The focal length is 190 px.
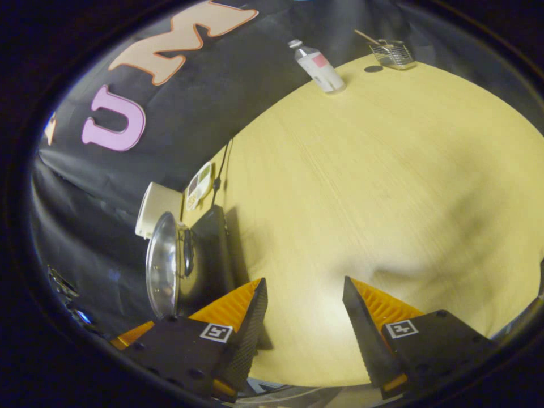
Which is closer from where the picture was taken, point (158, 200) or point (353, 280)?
point (353, 280)

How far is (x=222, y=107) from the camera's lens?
47.6 centimetres

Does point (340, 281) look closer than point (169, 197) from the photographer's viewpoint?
Yes

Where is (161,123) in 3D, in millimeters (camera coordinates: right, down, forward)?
(-369, -288, 456)

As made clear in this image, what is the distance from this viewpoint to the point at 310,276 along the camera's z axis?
22.4 centimetres

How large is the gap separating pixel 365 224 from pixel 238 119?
1.732 feet

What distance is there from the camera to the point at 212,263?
11.57 inches

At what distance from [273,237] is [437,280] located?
0.249 m

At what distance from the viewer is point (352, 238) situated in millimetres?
207

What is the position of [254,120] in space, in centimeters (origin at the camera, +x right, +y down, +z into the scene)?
(-6.9, -31.3, 54.6)

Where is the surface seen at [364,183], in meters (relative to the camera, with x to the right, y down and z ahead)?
(0.125, -0.033, 0.223)

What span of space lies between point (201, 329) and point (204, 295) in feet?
0.790

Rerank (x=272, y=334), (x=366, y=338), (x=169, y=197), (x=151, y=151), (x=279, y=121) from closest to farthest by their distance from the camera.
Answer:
(x=366, y=338) < (x=272, y=334) < (x=279, y=121) < (x=151, y=151) < (x=169, y=197)

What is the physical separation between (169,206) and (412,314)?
0.730 meters

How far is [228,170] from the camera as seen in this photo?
50.8 cm

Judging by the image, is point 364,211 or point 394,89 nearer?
point 364,211

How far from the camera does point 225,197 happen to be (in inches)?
17.99

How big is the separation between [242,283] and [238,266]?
0.126 feet

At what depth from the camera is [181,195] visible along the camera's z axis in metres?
0.698

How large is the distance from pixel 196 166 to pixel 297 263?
581 millimetres

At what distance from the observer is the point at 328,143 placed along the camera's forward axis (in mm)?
296

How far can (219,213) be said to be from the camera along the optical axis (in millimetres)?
352

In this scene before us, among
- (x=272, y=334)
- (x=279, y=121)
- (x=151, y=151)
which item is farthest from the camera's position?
(x=151, y=151)
